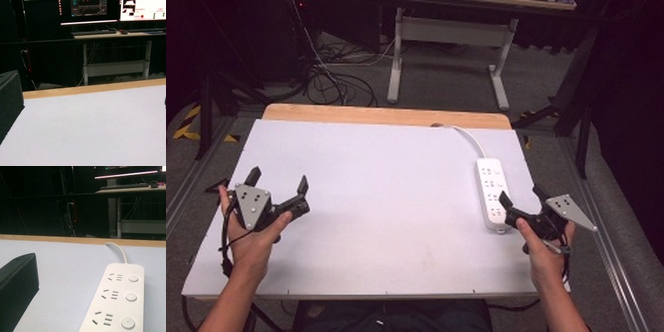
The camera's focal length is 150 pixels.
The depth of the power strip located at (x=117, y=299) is 7.8 inches.
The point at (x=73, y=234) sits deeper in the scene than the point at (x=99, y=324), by 81.7 inches.
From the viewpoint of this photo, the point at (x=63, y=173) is 81.8 inches away.
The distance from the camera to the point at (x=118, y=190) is 50.7 inches.
